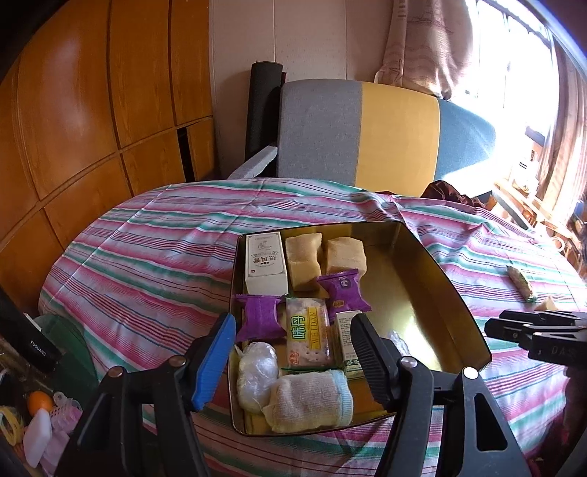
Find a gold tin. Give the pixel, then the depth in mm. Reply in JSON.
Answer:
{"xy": [422, 279], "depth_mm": 309}

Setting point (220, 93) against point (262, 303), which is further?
point (220, 93)

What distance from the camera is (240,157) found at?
1323 mm

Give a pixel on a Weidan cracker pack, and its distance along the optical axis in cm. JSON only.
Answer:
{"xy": [308, 338], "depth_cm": 23.3}

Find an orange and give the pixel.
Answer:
[39, 402]

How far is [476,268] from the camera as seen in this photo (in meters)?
0.341

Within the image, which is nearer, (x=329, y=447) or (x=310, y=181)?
(x=329, y=447)

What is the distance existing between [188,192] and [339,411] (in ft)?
2.092

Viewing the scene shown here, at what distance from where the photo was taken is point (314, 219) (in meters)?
0.460

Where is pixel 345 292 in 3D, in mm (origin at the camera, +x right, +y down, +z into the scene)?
(66, 44, 272)

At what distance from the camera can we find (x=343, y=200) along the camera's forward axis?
52.2 cm

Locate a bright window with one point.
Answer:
[521,73]

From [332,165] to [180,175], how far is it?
77.1 centimetres

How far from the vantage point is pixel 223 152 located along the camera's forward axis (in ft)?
4.327

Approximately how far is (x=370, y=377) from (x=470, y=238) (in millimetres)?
493

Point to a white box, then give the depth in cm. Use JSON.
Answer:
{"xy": [266, 268], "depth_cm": 28.1}

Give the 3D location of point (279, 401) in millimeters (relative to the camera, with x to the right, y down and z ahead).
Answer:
(-11, 121, 162)

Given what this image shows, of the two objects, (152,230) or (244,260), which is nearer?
(244,260)

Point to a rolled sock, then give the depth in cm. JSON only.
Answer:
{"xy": [312, 400], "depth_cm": 16.2}

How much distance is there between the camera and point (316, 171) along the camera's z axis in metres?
1.001

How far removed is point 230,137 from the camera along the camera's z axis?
1.251 meters

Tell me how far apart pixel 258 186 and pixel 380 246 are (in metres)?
0.344

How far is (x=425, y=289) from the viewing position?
301mm
